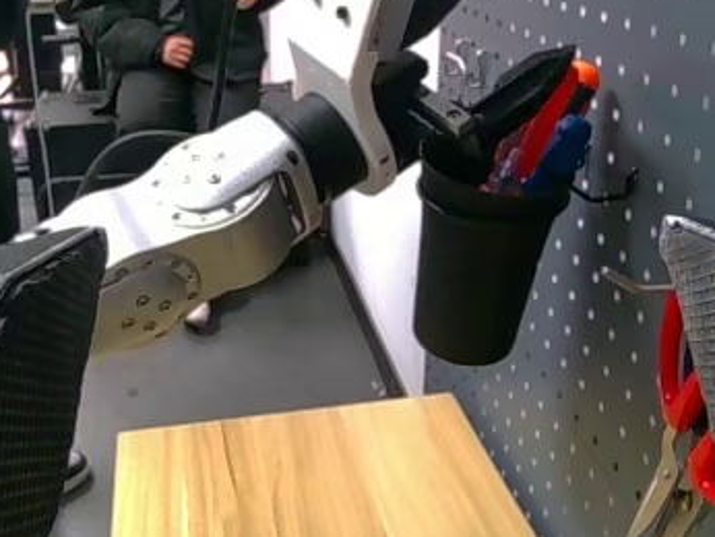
<question>Let me know whether the spot at pixel (561, 1) is farther from the camera than 35 cm.</question>
<answer>yes</answer>
<question>So how far away from us is the spot at pixel (544, 46) in this picture, in centimeters?</question>
<answer>51.1</answer>
<question>Nearer to camera: the spot at pixel (637, 160), or the spot at pixel (242, 120)?</question>
<answer>spot at pixel (242, 120)</answer>
<question>Between the spot at pixel (561, 1) and the spot at pixel (637, 160), what's the distance, in centimeters?</question>
<answer>12.0</answer>
<question>Which is nearer to us in this shot, the spot at pixel (211, 153) or the spot at pixel (40, 422)?</question>
<answer>spot at pixel (40, 422)</answer>
<question>What's the depth of the spot at pixel (519, 127) in this frame, in centimeters?</question>
<answer>41.4</answer>
